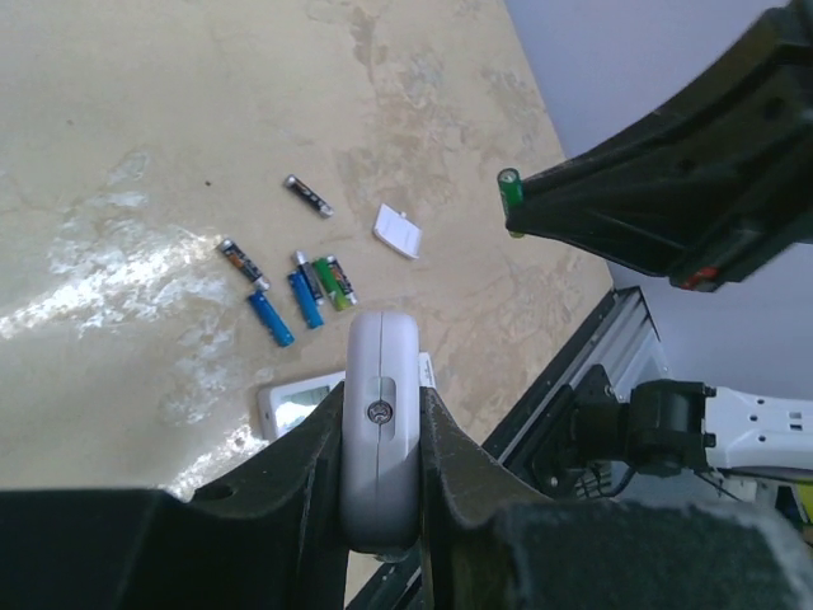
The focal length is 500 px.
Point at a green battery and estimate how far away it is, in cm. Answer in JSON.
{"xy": [339, 301], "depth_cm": 37.7}
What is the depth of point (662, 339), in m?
0.770
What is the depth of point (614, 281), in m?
0.759
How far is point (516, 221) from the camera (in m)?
0.232
